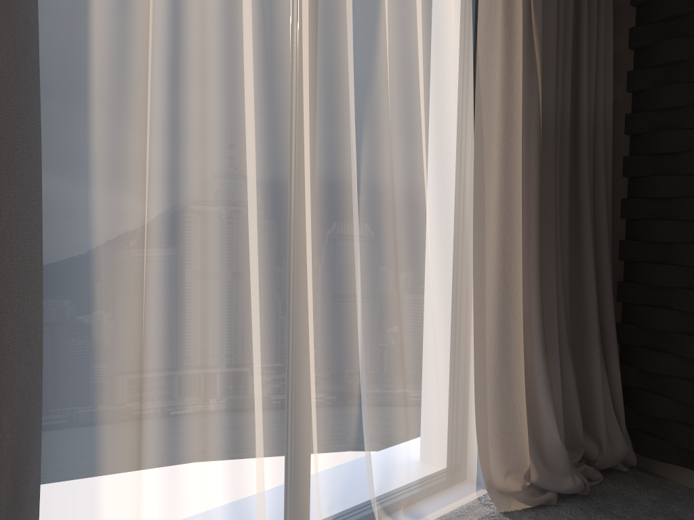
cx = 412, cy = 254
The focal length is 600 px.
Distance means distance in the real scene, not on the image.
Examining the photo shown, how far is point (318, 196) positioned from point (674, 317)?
1.73 metres

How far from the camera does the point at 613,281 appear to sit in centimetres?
299

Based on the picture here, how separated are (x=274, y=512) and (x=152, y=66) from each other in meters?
1.29

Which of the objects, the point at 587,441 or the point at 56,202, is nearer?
the point at 56,202

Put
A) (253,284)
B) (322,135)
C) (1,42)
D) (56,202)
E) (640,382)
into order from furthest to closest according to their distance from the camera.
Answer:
1. (640,382)
2. (322,135)
3. (253,284)
4. (56,202)
5. (1,42)

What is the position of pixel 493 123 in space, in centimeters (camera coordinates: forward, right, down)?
(229, 31, -50)

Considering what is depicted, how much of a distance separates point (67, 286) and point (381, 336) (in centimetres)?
97

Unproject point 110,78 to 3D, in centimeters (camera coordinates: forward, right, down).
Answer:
(135, -68, -40)

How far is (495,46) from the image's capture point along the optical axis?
2258mm

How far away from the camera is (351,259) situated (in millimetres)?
1824

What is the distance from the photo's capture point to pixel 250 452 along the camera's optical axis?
160cm

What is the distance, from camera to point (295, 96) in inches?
64.6

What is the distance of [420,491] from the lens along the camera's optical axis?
2.23 meters

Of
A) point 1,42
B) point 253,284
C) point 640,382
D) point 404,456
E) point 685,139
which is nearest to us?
point 1,42

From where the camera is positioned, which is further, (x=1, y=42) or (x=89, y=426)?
(x=89, y=426)

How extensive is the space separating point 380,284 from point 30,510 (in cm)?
110

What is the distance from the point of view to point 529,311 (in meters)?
2.42

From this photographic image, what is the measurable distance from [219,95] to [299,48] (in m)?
0.27

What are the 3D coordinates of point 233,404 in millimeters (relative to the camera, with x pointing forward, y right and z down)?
(1600, -481, 404)

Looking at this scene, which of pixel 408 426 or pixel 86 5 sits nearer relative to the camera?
pixel 86 5

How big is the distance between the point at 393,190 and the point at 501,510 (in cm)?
137

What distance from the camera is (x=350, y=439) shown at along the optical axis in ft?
6.19

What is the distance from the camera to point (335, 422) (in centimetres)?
190
